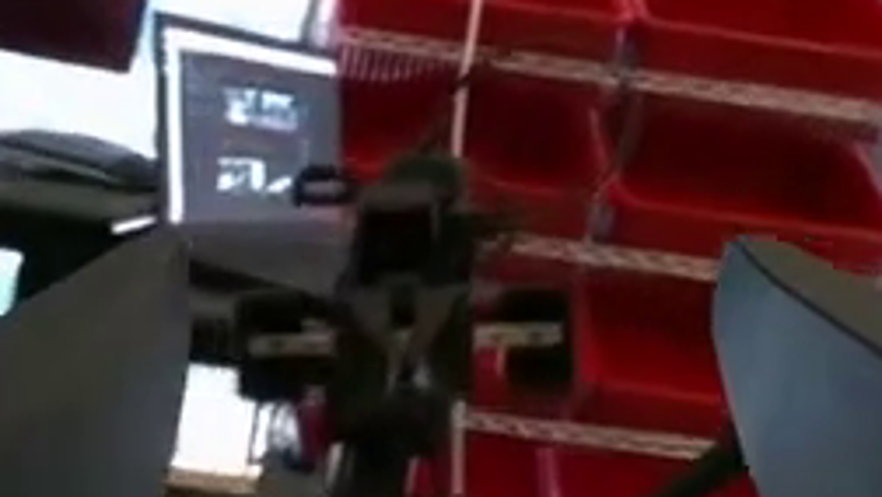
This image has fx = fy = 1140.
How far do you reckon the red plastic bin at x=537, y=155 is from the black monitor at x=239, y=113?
97.0 cm.

